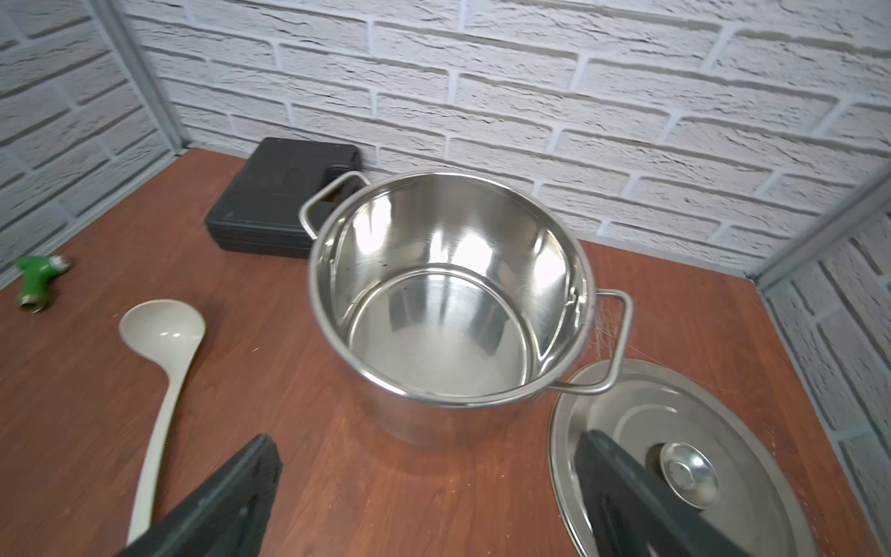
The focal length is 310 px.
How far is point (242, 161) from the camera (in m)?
0.651
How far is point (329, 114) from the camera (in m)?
0.559
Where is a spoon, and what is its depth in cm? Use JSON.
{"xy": [162, 326], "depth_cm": 40.1}
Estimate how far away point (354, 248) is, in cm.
37.9
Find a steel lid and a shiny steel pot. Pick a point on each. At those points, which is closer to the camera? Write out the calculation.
Steel lid: at (657, 412), depth ≈ 38.6 cm
Shiny steel pot: at (453, 293), depth ≈ 45.3 cm
Compare the depths: 38.6 < 45.3
Closer to the camera: steel lid
